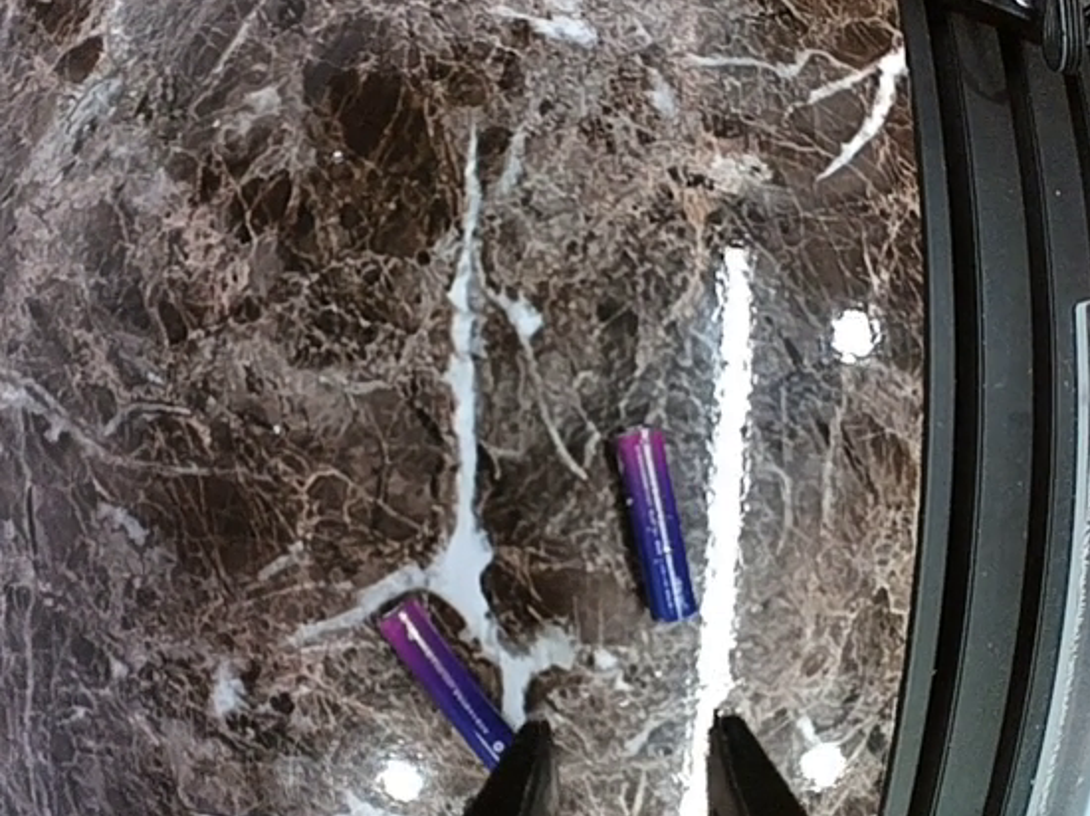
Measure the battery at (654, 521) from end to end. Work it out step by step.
Physical size ≈ 4.2 cm
Edges: (636, 428), (674, 620)
Size in the image = √((674 − 636)² + (620 − 428)²) = 196 px
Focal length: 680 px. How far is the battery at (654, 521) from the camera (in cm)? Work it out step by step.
Depth = focal length × physical size / size in the image = 680 × 4.2 / 196 = 14.6 cm
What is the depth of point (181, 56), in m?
0.141
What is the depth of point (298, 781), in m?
0.131
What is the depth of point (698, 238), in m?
0.157
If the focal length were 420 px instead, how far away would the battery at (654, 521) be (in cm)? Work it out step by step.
Depth = focal length × physical size / size in the image = 420 × 4.2 / 196 = 9.0 cm
